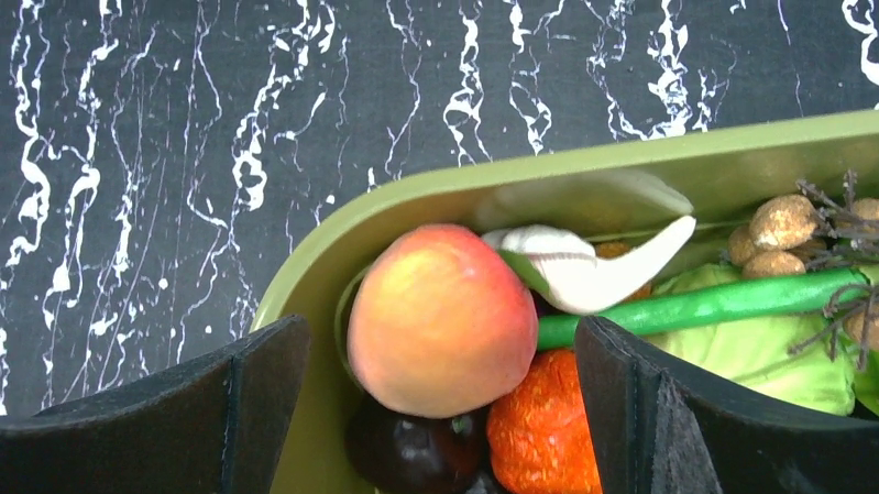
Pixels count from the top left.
Prompt: How far must I push the gripper forward so the fingertips line up with the cabbage at (739, 349)?
Response: Approximately 0.8 in

Prompt: How much further along its pointing direction must the tool tip go to reach the level of the bin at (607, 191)?
Response: Approximately 2.0 in

Prompt: fingertips—the peach distance?
Response: Approximately 0.3 in

Prompt: How far must the fingertips go to be at the round orange toy mandarin at (542, 453)?
Response: Approximately 3.4 in

Prompt: Left or right: which way must the jaws travel to line up with the cabbage at (739, 349)?
Response: Right

